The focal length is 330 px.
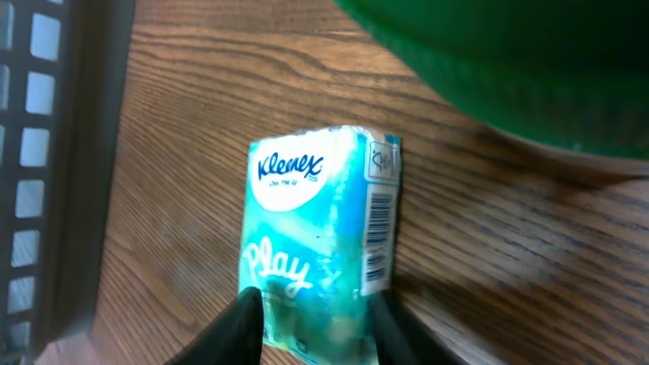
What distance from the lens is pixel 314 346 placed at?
3.55 inches

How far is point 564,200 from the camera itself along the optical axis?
0.09 metres

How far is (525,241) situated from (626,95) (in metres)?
0.04

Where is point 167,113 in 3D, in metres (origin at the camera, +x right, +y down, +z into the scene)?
(-0.102, -0.045, 0.217)

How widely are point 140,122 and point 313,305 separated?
215mm

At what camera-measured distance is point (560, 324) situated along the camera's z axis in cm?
8.6

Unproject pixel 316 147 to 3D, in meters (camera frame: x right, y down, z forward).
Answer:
(-0.001, -0.010, 0.096)

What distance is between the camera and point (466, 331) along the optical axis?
0.10 metres

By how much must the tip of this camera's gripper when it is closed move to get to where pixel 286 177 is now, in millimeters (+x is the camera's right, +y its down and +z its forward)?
(-11, -36, 6)

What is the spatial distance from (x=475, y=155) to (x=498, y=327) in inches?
2.00

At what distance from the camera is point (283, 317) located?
0.10 m

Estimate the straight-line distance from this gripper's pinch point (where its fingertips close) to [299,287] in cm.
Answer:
0.8

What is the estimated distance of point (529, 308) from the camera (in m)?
0.09

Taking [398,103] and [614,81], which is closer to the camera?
[614,81]

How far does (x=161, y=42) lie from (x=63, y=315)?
0.24 metres

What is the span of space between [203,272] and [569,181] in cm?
17.5

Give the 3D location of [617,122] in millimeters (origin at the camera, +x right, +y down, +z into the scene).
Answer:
(62, -12, 68)

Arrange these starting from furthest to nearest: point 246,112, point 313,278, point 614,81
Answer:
point 246,112 → point 313,278 → point 614,81

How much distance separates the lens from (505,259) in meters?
0.09

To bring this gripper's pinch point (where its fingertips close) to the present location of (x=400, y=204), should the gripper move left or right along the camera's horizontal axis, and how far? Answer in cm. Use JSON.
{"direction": "right", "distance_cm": 2.7}

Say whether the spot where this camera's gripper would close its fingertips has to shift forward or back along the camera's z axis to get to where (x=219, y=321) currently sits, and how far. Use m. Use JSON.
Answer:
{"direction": "back", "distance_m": 0.025}

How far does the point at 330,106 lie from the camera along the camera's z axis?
13.4 centimetres

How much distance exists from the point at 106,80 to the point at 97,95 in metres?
0.01

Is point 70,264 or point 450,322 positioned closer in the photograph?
point 450,322

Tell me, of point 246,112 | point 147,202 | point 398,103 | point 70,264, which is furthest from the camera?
point 70,264

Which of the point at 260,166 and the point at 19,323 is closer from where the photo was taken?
the point at 260,166

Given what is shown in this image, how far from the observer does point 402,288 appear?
113 millimetres
